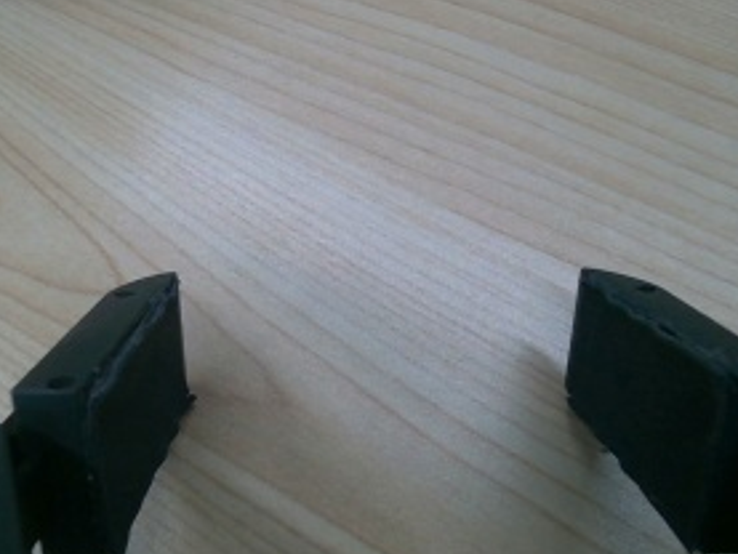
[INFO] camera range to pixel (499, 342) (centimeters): 11.2
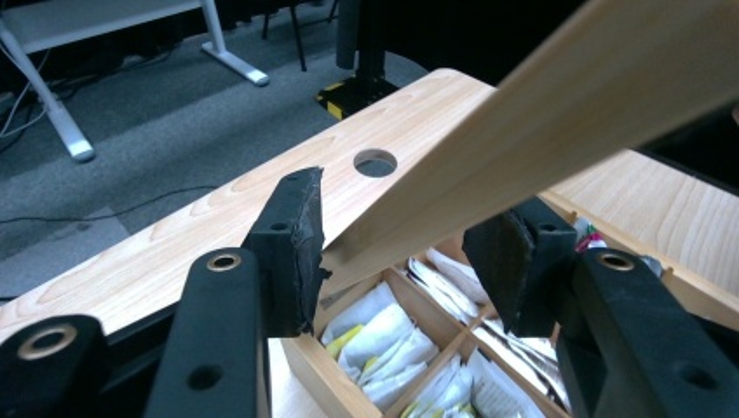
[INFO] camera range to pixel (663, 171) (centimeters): 44.2
